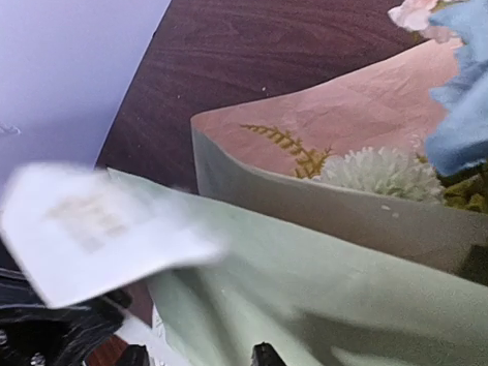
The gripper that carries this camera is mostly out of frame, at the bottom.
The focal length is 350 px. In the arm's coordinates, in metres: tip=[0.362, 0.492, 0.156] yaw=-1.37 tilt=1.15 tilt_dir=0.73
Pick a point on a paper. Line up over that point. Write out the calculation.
Paper: pixel (389, 339)
Spot straight below the gripper: (374, 336)
Error right in the image ≈ 0.044 m
Error up in the image ≈ 0.000 m
Image right, in the arm's axes = (cos(yaw), sin(yaw)) = (cos(-1.37), sin(-1.37)) = (0.199, -0.980)
Image up, in the arm's axes = (-sin(yaw), cos(yaw)) = (0.980, 0.199)
Move = error right × image right + error up × image up = 0.044 × (0.199, -0.980) + 0.000 × (0.980, 0.199) = (0.009, -0.043) m
Goal = tip + move = (0.362, 0.492) + (0.009, -0.043) = (0.371, 0.449) m
Distance to move = √(0.009² + (-0.043)²) = 0.044 m
Lined up already (within 0.02 m)? 0.044 ≥ 0.02, so no
